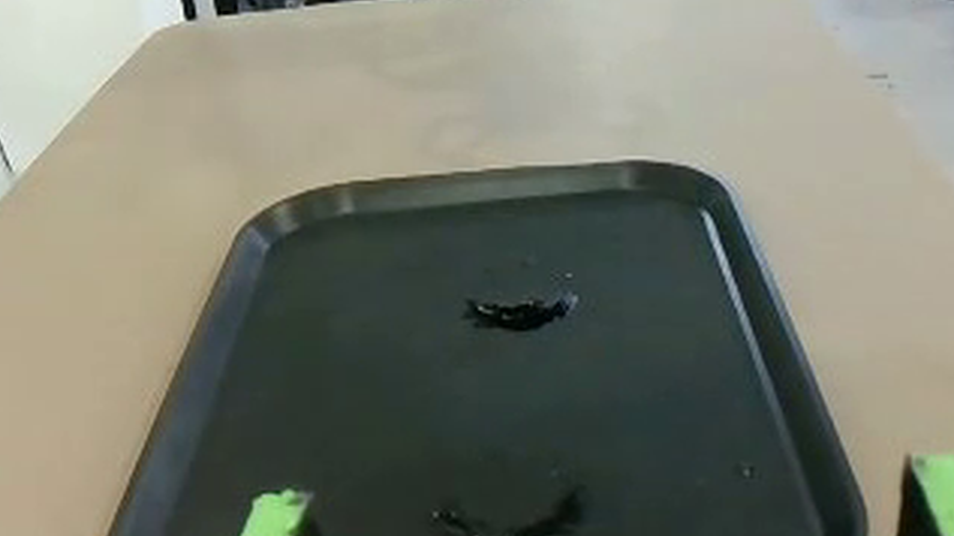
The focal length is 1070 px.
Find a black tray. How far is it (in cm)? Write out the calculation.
Location: (651, 426)
Opposite edges: (147, 447), (820, 399)
Span in the image = sqrt((820 - 147)^2 + (447 - 399)^2) = 675 px
Actual span: about 26.5 cm
Distance = focal length * actual span / span in the image = 1070 * 26.5 / 675 = 42.0 cm
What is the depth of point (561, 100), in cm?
73.4
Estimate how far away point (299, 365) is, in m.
0.47
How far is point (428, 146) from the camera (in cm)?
67.9
